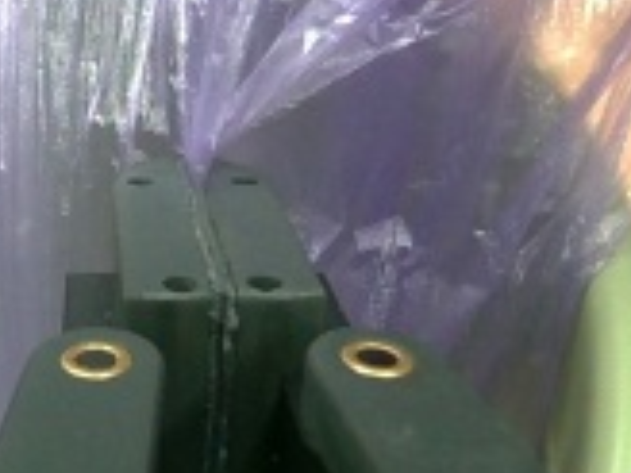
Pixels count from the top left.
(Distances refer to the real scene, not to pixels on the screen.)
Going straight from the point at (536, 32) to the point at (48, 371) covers 0.098 m.
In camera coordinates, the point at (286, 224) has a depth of 0.101 m.
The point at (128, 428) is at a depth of 0.064 m.
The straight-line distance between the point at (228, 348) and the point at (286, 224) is 0.020 m.
